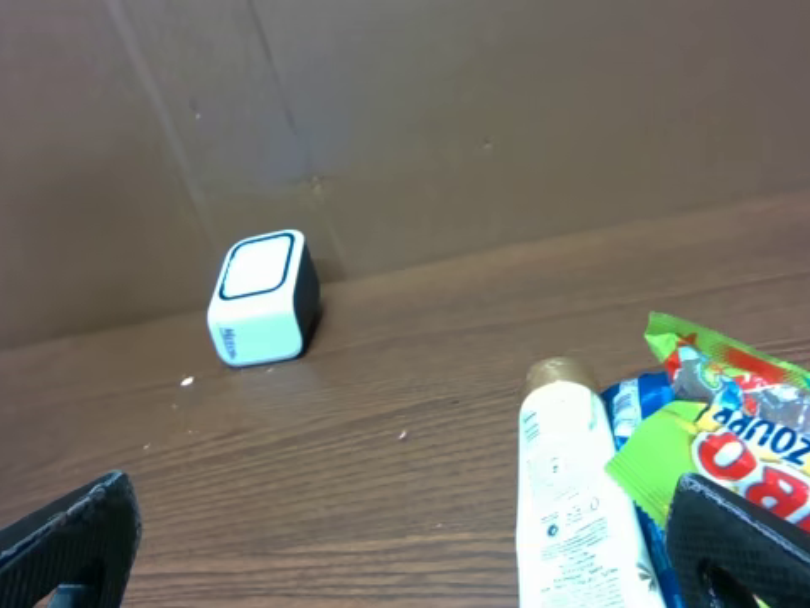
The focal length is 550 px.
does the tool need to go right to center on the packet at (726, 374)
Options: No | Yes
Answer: Yes
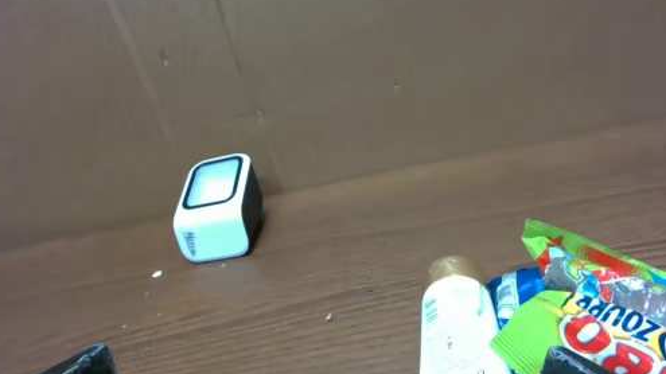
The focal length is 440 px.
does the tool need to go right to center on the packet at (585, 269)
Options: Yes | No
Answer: Yes
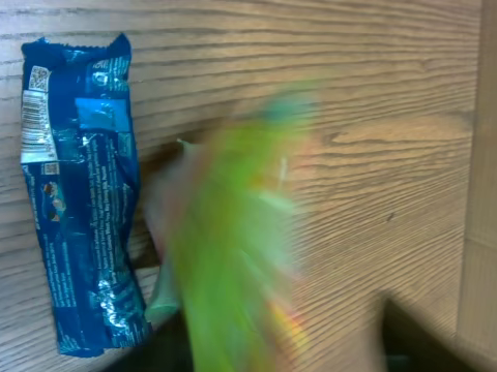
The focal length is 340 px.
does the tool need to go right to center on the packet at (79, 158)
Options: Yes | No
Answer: No
